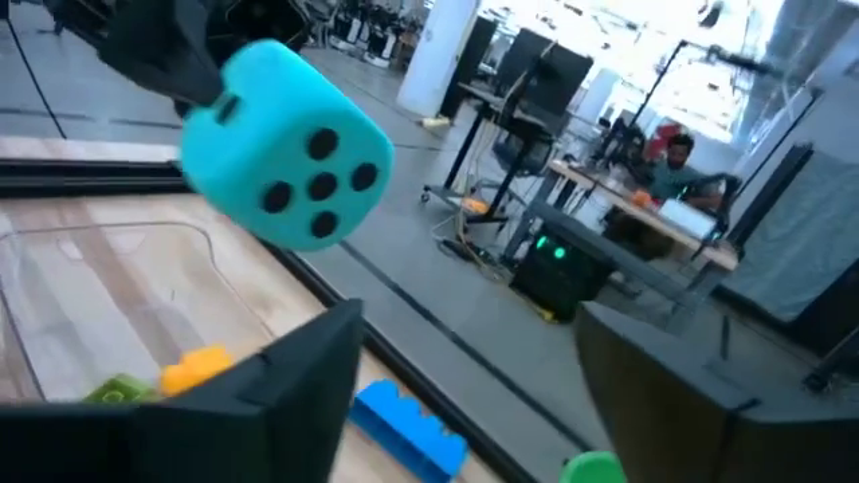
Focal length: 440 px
how far ahead of the gripper tips is the die at pixel column 287, row 154 along its axis Approx. 10.9 cm.
What move in the plane perpendicular to the gripper's axis makes the tool tip face the die at pixel column 287, row 154 head-on? I'd say 7.7 cm left and 2.2 cm up.
